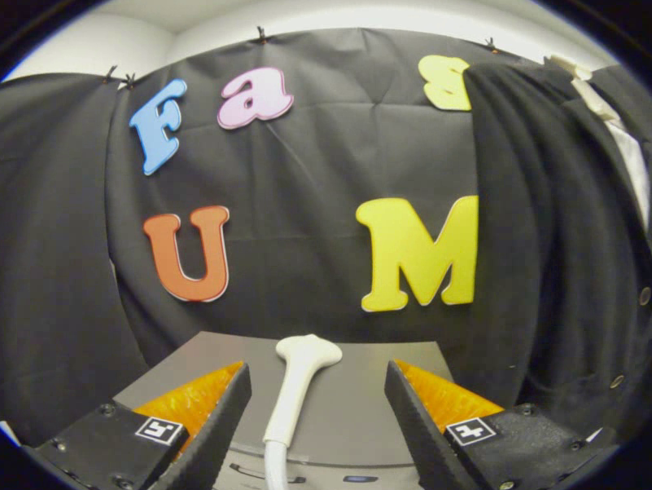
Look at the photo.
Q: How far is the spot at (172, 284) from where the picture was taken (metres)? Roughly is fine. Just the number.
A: 0.67
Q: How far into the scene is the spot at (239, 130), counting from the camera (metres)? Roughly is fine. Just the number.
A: 0.61
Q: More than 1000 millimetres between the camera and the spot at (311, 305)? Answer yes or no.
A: no
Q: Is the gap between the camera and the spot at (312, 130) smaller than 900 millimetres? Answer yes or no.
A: yes
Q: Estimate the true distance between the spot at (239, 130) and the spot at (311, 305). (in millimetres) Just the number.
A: 563
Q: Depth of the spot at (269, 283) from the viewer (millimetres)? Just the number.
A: 648
